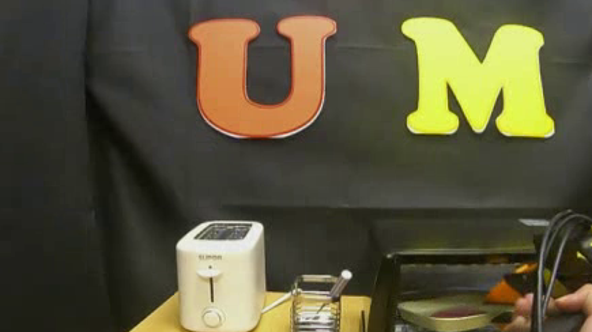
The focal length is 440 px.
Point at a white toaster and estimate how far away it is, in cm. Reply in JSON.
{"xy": [219, 253], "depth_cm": 58.7}
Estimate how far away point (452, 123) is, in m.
0.803
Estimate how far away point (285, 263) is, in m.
0.849
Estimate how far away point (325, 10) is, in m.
0.830
